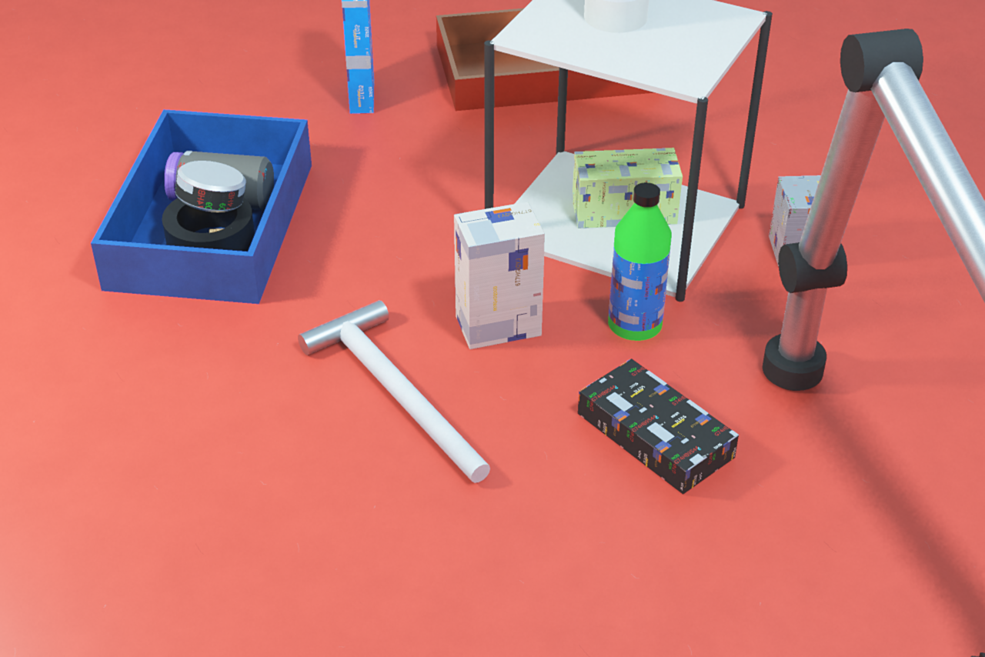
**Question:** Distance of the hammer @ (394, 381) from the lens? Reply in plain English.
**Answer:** The depth is 1.64 m.

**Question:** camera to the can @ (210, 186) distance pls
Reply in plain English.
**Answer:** Estimated at 1.79 m.

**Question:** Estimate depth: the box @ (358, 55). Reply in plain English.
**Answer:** Estimated at 2.04 m.

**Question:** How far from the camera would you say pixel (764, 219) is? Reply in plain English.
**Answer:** Estimated at 1.91 m.

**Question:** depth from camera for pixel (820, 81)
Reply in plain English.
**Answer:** Somewhere near 2.18 m.

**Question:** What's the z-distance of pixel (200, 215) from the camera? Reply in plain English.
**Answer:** Maybe 1.88 m.

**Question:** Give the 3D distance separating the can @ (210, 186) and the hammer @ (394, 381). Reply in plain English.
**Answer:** Estimated: 0.37 m.

